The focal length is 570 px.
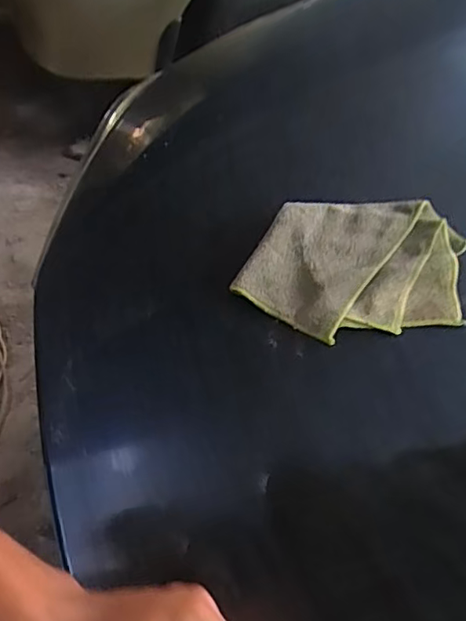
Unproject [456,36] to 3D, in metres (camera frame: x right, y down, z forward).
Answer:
(0.287, -0.350, 0.847)

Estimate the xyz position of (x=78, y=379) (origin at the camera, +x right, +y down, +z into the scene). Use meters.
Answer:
(-0.170, 0.077, 0.603)

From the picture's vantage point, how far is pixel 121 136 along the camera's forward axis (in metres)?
1.035

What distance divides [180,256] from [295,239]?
137 millimetres

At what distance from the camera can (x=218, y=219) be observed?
2.280 ft

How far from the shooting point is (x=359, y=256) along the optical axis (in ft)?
1.965

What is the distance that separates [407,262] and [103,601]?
42.8 cm

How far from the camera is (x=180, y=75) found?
36.18 inches

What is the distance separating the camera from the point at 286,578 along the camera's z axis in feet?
1.579

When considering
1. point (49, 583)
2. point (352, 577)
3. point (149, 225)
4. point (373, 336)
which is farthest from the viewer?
point (149, 225)

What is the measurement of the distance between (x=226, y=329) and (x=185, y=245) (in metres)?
0.144

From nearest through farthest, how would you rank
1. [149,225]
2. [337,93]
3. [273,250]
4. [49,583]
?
[49,583], [273,250], [149,225], [337,93]

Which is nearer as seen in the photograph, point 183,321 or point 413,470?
point 413,470

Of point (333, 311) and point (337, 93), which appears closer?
point (333, 311)

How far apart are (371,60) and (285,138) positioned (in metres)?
0.189

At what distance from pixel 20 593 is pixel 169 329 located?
0.338 meters

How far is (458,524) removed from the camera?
0.486 m

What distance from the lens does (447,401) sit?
20.42 inches

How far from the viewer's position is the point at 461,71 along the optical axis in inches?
31.45

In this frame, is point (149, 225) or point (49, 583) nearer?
point (49, 583)

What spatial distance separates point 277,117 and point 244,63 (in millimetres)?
201

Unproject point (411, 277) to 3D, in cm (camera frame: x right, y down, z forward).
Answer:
(17.0, -2.6, 57.9)

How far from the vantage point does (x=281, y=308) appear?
1.898 ft
